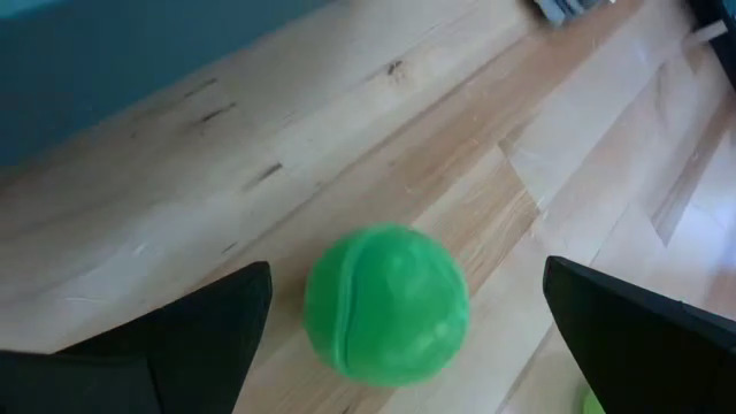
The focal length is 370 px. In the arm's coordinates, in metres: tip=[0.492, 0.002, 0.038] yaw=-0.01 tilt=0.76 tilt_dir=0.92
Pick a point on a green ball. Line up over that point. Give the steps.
Green ball: at (386, 301)
Where the gripper would land: (402, 275)
Offset right in the image ≈ -0.005 m
Offset up in the image ≈ -0.007 m
Image right, in the arm's axes = (cos(yaw), sin(yaw)) = (cos(-0.01), sin(-0.01)) = (1.000, -0.010)
Image up, in the arm's axes = (-sin(yaw), cos(yaw)) = (0.010, 1.000)
Move = offset right × image right + offset up × image up = -0.005 × (1.000, -0.010) + (-0.007) × (0.010, 1.000) = (-0.005, -0.007) m
Target = tip + move = (0.492, 0.002) + (-0.005, -0.007) = (0.487, -0.005) m
Length of the move = √((-0.005)² + (-0.007)²) = 0.009 m
Lined up before the move (within 0.02 m)? 0.009 < 0.02, so yes
